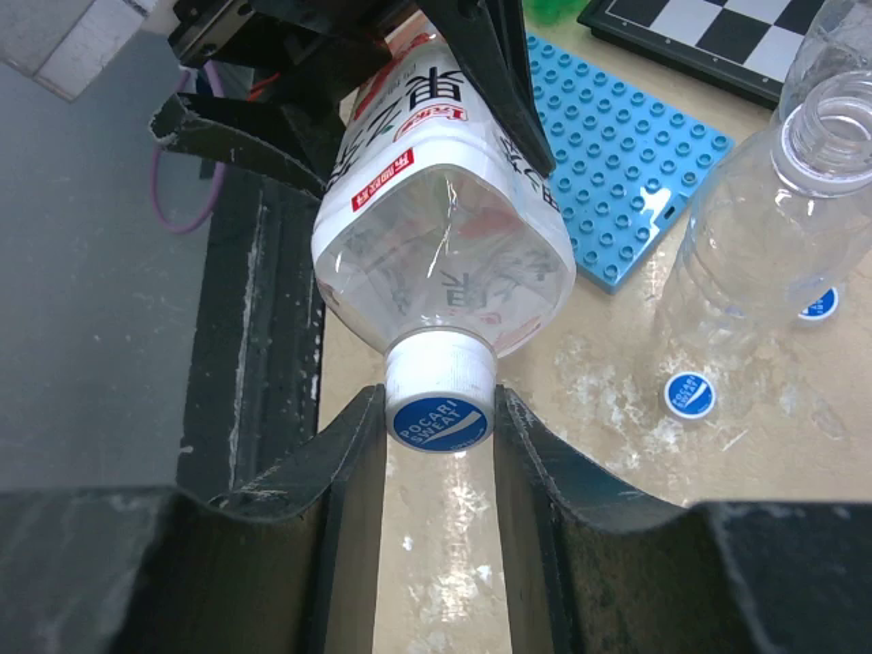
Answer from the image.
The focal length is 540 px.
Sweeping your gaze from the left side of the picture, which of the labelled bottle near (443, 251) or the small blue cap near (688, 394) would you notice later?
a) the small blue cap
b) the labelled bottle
a
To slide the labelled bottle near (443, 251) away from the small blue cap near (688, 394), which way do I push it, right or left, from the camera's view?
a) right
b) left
b
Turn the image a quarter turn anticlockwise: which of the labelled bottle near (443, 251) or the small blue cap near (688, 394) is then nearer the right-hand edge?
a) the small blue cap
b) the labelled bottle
a
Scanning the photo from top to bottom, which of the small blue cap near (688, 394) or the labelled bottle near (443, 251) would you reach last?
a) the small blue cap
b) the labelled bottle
a
